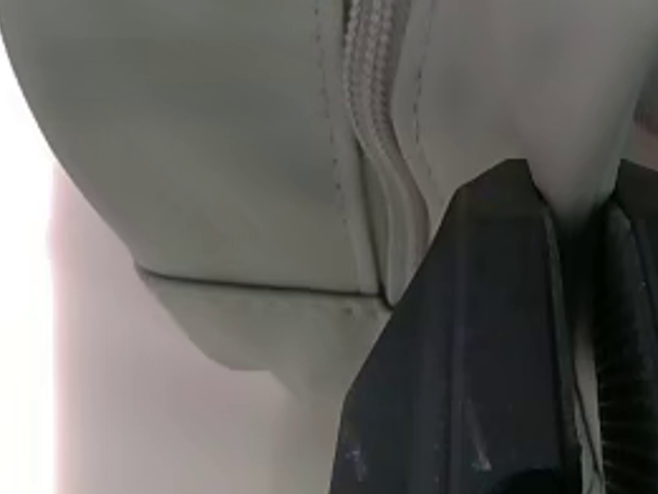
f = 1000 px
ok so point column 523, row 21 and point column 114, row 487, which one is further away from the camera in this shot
point column 114, row 487
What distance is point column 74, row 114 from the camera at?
roughly 12.9 centimeters
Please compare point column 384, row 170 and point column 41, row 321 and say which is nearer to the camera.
point column 384, row 170
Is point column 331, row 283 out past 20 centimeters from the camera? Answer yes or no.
no
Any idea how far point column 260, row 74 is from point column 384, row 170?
roughly 1.8 centimeters
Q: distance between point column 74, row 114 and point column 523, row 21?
roughly 6.5 centimeters
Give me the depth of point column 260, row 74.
roughly 11.4 centimeters
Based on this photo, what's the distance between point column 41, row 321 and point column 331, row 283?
roughly 13.8 centimeters
